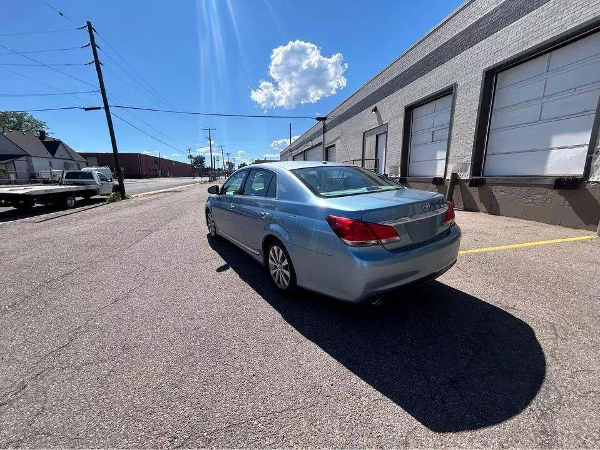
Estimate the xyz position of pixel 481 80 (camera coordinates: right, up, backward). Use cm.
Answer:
(557, 443, -805)

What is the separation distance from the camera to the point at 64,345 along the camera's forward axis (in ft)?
7.73

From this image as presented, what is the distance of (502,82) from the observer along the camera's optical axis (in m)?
7.71

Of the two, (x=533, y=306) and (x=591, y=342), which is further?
(x=533, y=306)

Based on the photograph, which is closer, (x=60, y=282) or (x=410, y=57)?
(x=60, y=282)

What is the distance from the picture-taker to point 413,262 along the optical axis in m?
2.28

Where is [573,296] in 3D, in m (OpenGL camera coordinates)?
(3.05, -0.80, -2.92)

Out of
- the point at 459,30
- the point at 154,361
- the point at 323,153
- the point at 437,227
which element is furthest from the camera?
the point at 323,153

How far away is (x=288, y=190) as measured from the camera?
3020 mm

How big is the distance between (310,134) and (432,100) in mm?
18008

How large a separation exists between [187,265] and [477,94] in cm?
967

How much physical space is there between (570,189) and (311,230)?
686cm

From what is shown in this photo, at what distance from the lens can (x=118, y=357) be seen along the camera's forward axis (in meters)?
2.18

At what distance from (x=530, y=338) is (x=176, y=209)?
1155 cm

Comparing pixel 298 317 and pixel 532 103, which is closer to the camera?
pixel 298 317

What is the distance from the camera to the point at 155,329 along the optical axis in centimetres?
257

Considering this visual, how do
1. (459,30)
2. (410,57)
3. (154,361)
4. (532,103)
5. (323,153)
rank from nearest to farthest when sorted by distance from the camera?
(154,361)
(532,103)
(459,30)
(410,57)
(323,153)

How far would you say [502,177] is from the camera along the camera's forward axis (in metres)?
7.45

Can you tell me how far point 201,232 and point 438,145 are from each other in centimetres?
934

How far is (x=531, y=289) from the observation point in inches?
122

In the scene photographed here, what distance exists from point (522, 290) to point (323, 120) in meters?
21.7

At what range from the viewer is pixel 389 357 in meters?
2.10

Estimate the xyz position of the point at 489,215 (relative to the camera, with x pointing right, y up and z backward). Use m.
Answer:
(5.60, 0.29, -7.74)
